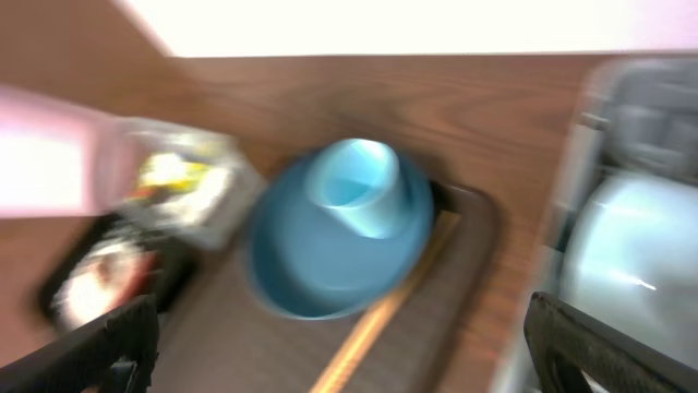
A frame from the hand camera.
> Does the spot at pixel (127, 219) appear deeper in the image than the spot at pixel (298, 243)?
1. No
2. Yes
2. Yes
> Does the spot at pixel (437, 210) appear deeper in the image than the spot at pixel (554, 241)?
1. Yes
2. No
1. Yes
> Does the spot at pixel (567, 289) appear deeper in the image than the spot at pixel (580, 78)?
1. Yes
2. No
2. No
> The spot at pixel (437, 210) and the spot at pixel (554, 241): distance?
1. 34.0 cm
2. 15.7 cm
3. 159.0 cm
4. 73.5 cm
2. 15.7 cm
